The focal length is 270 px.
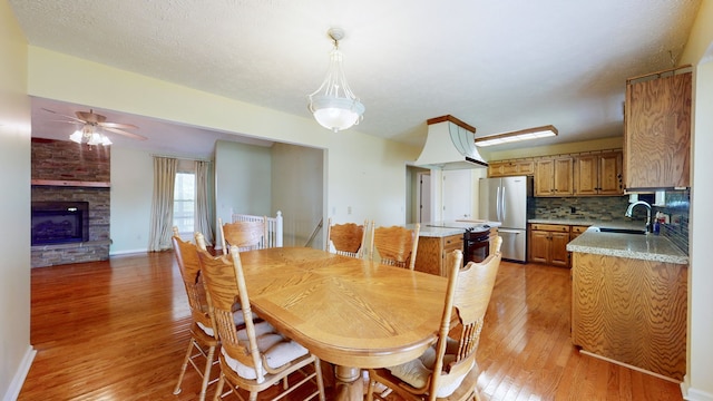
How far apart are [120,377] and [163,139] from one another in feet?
16.0

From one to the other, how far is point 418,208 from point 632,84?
562 cm

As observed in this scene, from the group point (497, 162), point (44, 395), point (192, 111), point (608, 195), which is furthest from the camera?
point (497, 162)

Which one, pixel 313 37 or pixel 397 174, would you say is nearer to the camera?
pixel 313 37

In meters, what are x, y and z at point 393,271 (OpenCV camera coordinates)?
(0.24, 0.46, 1.77)

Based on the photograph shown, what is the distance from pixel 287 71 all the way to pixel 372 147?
2390 mm

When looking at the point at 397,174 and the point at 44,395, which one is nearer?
the point at 44,395

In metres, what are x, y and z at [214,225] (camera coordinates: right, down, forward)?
(-3.70, 0.65, 7.11)

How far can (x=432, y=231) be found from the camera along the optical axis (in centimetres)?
326

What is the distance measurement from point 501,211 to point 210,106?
16.8ft

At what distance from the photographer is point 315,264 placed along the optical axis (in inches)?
76.9

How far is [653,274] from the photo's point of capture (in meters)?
1.89

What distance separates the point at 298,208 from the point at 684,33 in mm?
5131

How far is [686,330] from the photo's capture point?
174 centimetres

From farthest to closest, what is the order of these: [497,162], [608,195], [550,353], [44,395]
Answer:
[497,162] > [608,195] > [550,353] > [44,395]

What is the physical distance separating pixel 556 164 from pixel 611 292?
12.1 ft

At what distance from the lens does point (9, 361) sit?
1631mm

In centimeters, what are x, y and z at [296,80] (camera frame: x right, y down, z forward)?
(-54, -109, 249)

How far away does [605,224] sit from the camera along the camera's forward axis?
14.3 ft

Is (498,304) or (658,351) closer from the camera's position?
(658,351)

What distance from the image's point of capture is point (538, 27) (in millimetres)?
1682

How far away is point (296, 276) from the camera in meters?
1.64

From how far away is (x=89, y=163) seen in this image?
558 cm
